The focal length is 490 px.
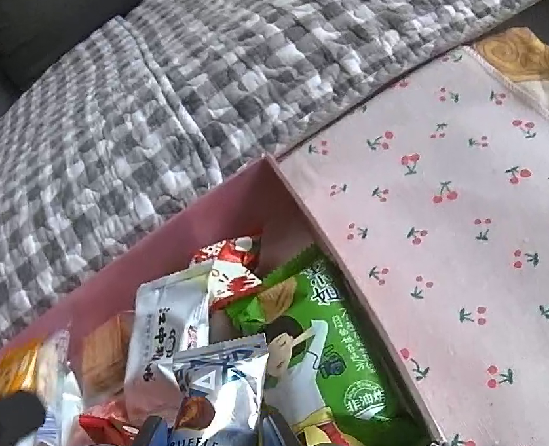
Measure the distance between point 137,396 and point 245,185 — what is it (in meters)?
0.14

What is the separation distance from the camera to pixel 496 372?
7.22 inches

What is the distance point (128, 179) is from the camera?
327 mm

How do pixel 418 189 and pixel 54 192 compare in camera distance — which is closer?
pixel 418 189

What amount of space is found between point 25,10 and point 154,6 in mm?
211

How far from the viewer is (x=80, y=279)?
0.32m

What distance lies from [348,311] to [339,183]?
12.4 centimetres

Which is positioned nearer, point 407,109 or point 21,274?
point 407,109

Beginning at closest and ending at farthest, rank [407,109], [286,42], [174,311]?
[174,311] → [407,109] → [286,42]

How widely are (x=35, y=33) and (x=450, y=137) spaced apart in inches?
25.13

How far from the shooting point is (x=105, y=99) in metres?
0.41

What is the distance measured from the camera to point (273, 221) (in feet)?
0.98

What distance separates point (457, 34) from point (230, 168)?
183 millimetres

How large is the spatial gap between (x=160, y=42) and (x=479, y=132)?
34.5 cm

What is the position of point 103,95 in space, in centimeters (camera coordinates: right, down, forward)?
(-15.3, -12.2, 42.3)

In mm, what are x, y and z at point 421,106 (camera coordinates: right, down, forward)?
(95, -77, 302)

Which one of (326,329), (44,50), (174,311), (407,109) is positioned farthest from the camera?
(44,50)

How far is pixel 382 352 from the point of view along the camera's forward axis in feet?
0.57

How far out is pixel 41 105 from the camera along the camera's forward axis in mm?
583

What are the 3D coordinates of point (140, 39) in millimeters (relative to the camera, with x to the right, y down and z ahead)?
(-148, -218, 528)

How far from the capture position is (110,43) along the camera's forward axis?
59.4cm

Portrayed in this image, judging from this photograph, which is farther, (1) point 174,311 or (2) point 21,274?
(2) point 21,274

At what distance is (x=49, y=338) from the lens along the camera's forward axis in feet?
0.95
